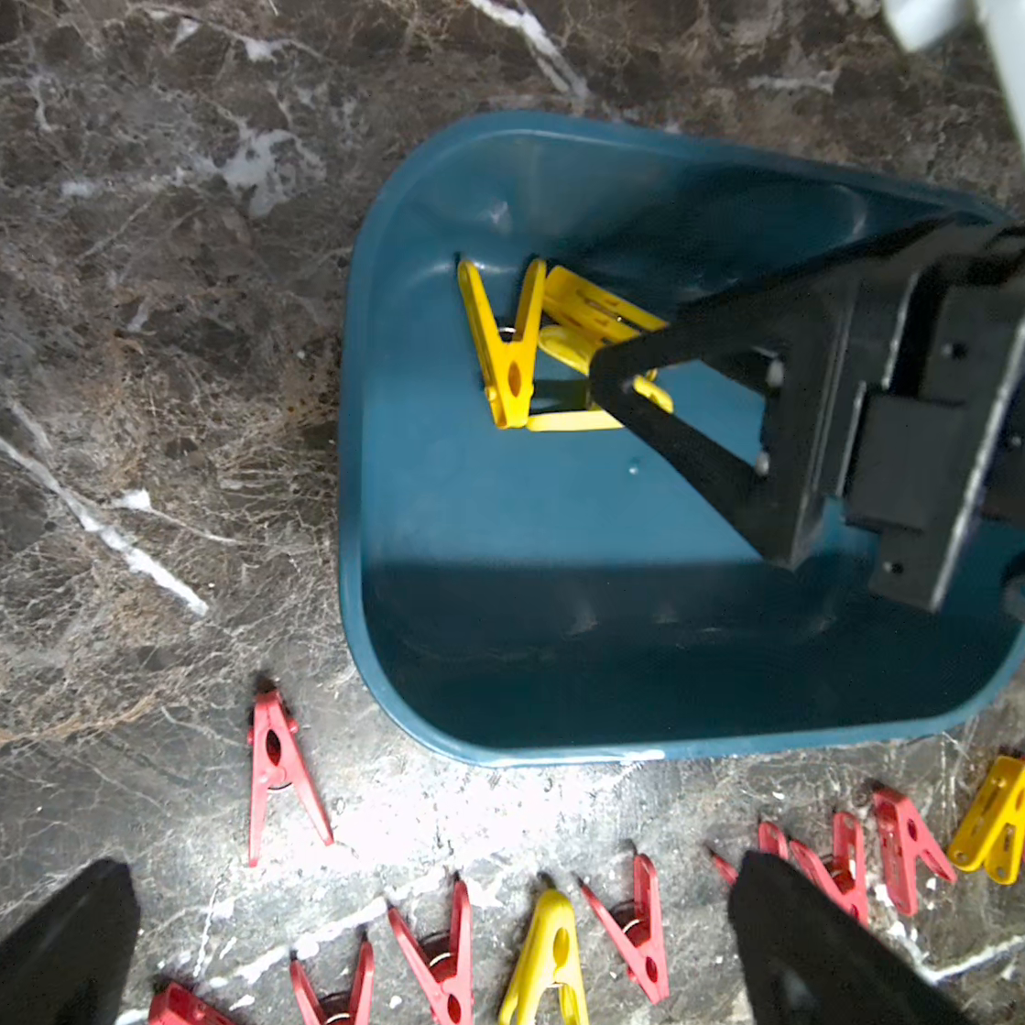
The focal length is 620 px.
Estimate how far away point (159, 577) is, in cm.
20.9
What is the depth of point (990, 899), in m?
0.313
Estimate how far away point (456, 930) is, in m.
0.236
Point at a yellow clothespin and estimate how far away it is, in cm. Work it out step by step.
Location: (994, 826)
Opposite edges: (982, 863), (1019, 759)
Size in pixels = √((1019 - 982)² + (863 - 759)²) = 110 px
True size ≈ 5.0 cm
Depth = focal length × true size / size in pixels = 620 × 5.0 / 110 = 28.2 cm
